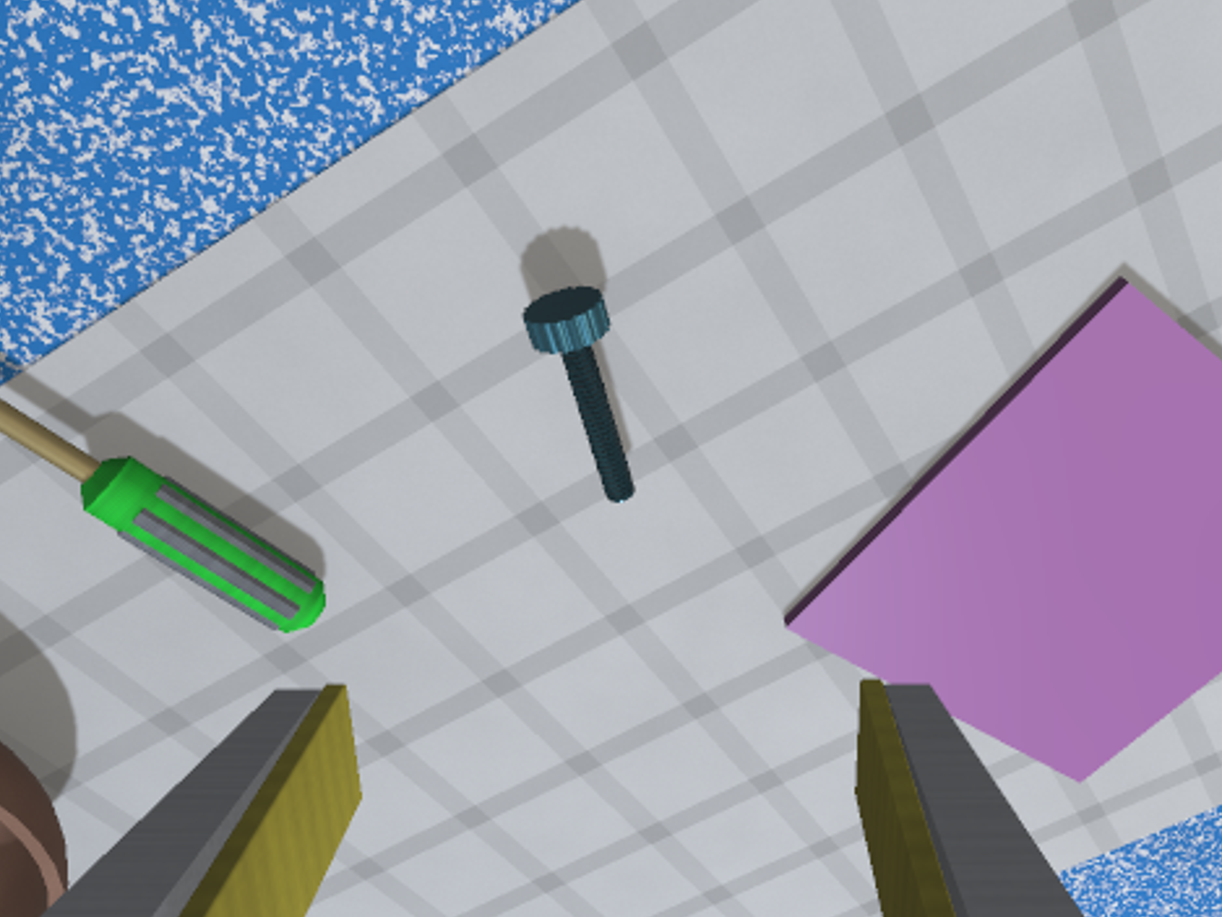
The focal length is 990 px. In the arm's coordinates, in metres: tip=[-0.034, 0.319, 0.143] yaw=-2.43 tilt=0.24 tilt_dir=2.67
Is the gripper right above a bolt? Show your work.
Bolt: at (571, 334)
Spot straight below the gripper: (599, 332)
Gap right in the image ≈ -0.005 m
Gap up in the image ≈ 0.007 m
Image right, in the arm's axes = (cos(yaw), sin(yaw)) = (cos(-2.43), sin(-2.43)) = (-0.757, -0.653)
Image up, in the arm's axes = (-sin(yaw), cos(yaw)) = (0.653, -0.757)
Move = gap right × image right + gap up × image up = -0.005 × (-0.757, -0.653) + 0.007 × (0.653, -0.757) = (0.008, -0.002) m
New position = tip + move = (-0.034, 0.319) + (0.008, -0.002) = (-0.026, 0.317) m
Length of the move = √(0.008² + (-0.002)²) = 0.008 m
Lined up (within 0.02 m)? 0.008 < 0.02, so yes
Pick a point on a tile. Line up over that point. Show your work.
Tile: at (1098, 543)
Spot straight below the gripper: (599, 332)
Gap right in the image ≈ 0.105 m
Gap up in the image ≈ -0.055 m
Image right, in the arm's axes = (cos(yaw), sin(yaw)) = (cos(-2.43), sin(-2.43)) = (-0.757, -0.653)
Image up, in the arm's axes = (-sin(yaw), cos(yaw)) = (0.653, -0.757)
Move = gap right × image right + gap up × image up = 0.105 × (-0.757, -0.653) + (-0.055) × (0.653, -0.757) = (-0.115, -0.027) m
New position = tip + move = (-0.034, 0.319) + (-0.115, -0.027) = (-0.149, 0.292) m
Length of the move = √((-0.115)² + (-0.027)²) = 0.118 m
Lined up before moving (within 0.02 m)? 0.118 ≥ 0.02, so no
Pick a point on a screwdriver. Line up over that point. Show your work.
Screwdriver: at (139, 504)
Spot straight below the gripper: (599, 332)
Gap right in the image ≈ -0.085 m
Gap up in the image ≈ -0.025 m
Image right, in the arm's axes = (cos(yaw), sin(yaw)) = (cos(-2.43), sin(-2.43)) = (-0.757, -0.653)
Image up, in the arm's axes = (-sin(yaw), cos(yaw)) = (0.653, -0.757)
Move = gap right × image right + gap up × image up = -0.085 × (-0.757, -0.653) + (-0.025) × (0.653, -0.757) = (0.048, 0.074) m
New position = tip + move = (-0.034, 0.319) + (0.048, 0.074) = (0.014, 0.393) m
Length of the move = √(0.048² + 0.074²) = 0.088 m
Lined up before moving (within 0.02 m)? 0.088 ≥ 0.02, so no
